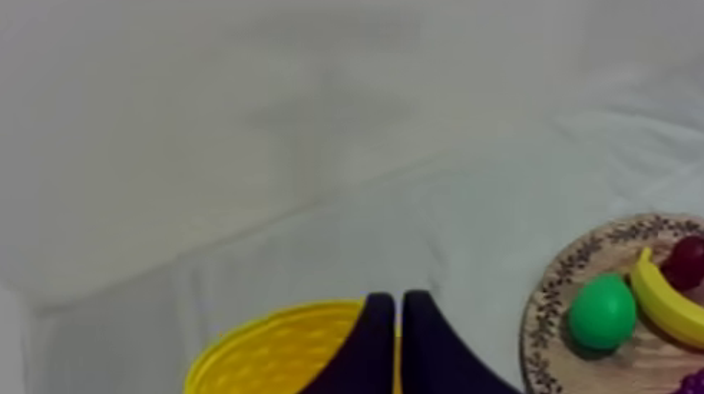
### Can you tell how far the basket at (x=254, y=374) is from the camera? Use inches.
~20.0 inches

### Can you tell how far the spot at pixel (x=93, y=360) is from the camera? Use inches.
~24.5 inches

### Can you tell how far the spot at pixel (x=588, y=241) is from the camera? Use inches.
~23.0 inches

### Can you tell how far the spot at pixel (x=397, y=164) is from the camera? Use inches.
~29.1 inches

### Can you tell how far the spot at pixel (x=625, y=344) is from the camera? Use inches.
~19.3 inches

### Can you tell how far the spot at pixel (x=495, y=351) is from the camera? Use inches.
~20.8 inches

